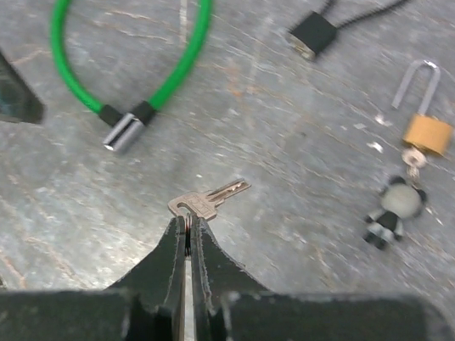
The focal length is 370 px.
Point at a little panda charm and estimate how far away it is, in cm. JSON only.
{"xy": [402, 198], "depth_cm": 28.0}
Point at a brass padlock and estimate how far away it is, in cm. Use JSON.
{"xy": [428, 136], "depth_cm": 29.0}
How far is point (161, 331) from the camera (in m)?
0.048
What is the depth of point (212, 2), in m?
0.378
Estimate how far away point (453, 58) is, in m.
0.310
